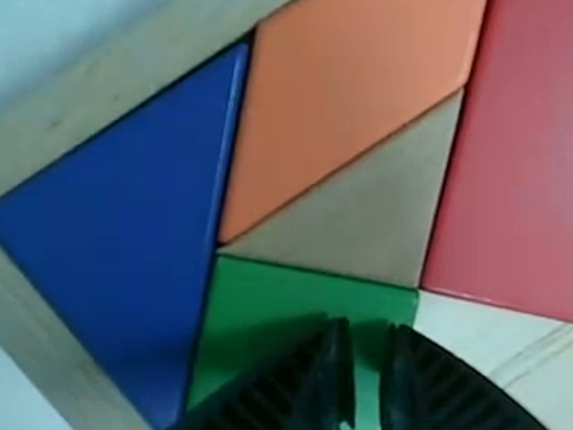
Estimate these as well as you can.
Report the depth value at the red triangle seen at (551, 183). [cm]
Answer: approx. 12.3 cm
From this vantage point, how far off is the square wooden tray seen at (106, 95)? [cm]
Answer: approx. 11.7 cm
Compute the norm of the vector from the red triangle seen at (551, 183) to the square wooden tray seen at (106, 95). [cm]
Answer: approx. 7.5 cm
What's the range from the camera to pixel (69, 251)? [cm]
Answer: approx. 11.9 cm
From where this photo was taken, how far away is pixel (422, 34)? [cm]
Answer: approx. 11.8 cm
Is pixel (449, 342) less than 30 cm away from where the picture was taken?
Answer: yes
